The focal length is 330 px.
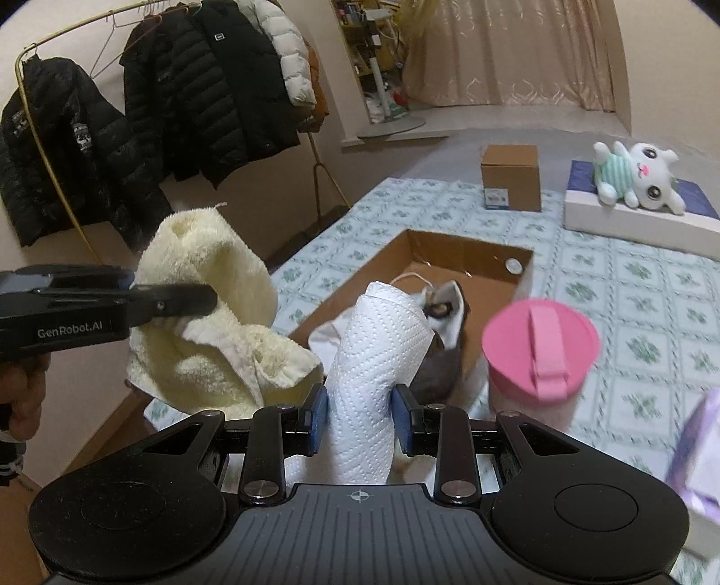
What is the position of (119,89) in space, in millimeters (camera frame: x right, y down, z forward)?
(-980, -912, 885)

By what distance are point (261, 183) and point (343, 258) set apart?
1.126m

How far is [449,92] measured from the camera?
1852mm

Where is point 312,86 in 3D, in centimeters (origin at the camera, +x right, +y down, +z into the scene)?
(-17.1, -83.2, 103.8)

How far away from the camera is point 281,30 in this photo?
2.782 ft

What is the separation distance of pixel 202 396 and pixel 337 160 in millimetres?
1854

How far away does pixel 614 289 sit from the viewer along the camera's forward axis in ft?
1.285

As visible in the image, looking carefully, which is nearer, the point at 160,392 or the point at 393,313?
the point at 393,313

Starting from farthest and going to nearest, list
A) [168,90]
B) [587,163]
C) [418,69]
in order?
[418,69]
[168,90]
[587,163]

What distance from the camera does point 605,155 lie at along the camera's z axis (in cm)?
42.3

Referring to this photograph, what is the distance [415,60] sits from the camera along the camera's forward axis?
177.2 centimetres

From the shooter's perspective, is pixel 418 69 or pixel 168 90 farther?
pixel 418 69

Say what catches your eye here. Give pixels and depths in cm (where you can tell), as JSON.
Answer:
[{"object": "paper towel", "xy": [378, 356], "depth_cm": 14.4}, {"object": "box", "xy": [522, 275]}]

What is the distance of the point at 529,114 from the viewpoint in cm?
141.0

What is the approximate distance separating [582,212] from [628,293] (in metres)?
0.191

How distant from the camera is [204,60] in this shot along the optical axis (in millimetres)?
731

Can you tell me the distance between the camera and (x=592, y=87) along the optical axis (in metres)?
1.240

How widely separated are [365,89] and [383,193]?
1.365 meters
